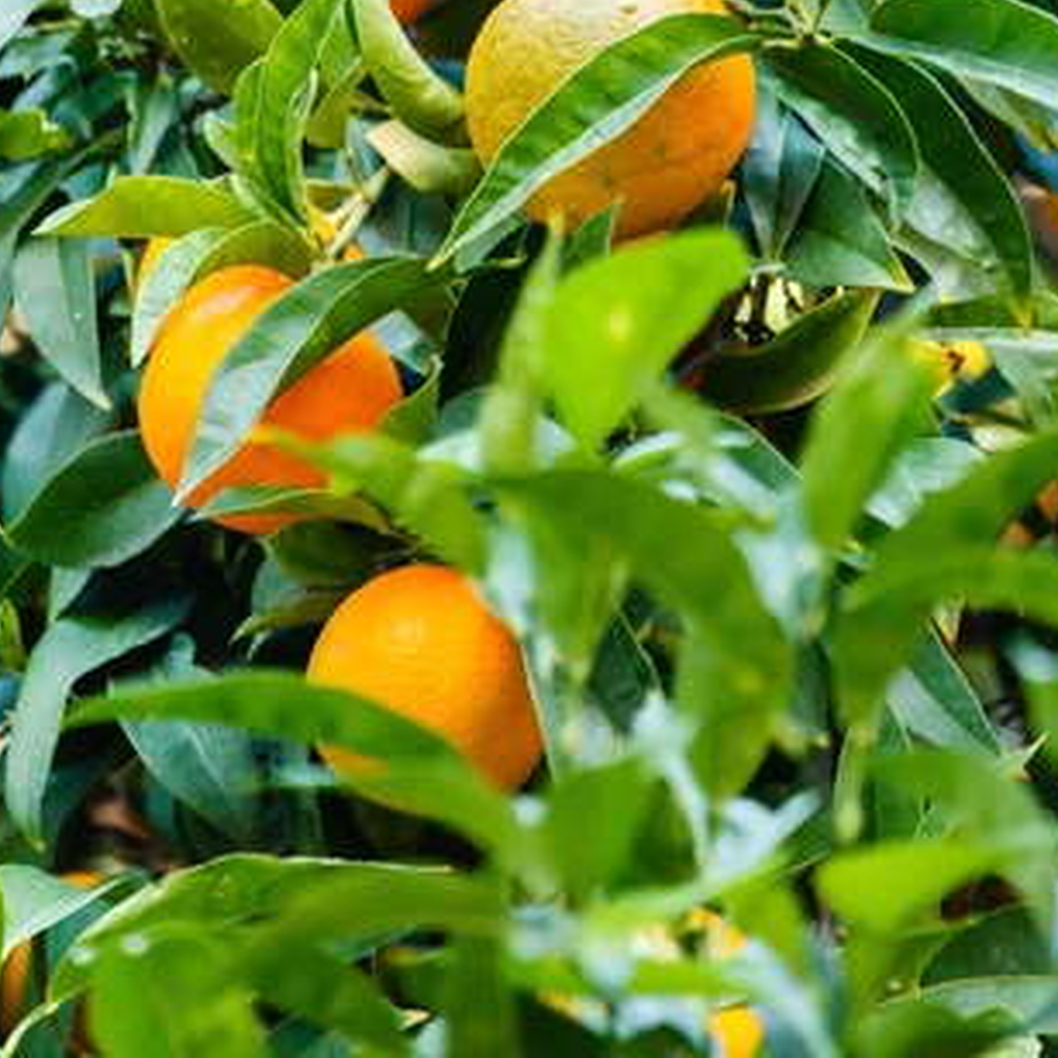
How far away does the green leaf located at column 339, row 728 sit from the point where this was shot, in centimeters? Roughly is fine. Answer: 82 cm
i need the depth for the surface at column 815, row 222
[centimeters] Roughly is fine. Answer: 103 cm
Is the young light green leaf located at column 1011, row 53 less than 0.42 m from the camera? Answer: nope
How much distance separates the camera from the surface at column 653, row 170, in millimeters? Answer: 990 mm
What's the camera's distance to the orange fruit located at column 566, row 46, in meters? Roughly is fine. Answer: 0.99 m
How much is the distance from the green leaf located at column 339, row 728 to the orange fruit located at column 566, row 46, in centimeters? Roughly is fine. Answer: 23 cm
